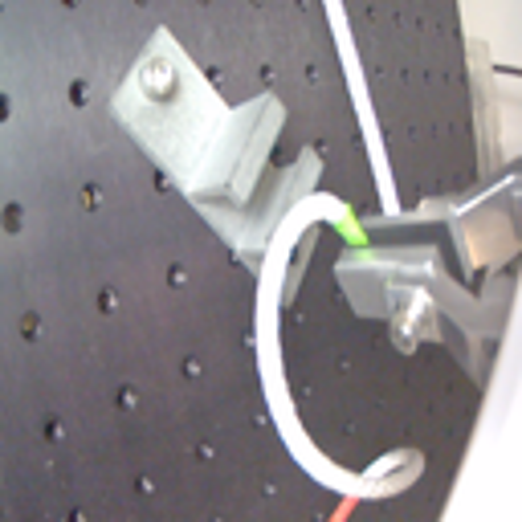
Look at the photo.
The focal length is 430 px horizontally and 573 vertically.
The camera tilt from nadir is 37 degrees.
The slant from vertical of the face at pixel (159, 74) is 74 degrees.
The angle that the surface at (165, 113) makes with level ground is 1 degree.
